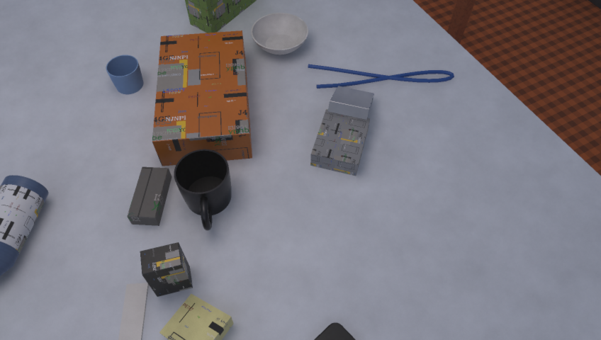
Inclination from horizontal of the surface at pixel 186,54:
0 deg
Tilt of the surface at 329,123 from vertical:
90 deg
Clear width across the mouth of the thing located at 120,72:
0.049 meters
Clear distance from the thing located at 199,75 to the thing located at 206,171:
0.024 meters
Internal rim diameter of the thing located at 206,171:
0.068 meters
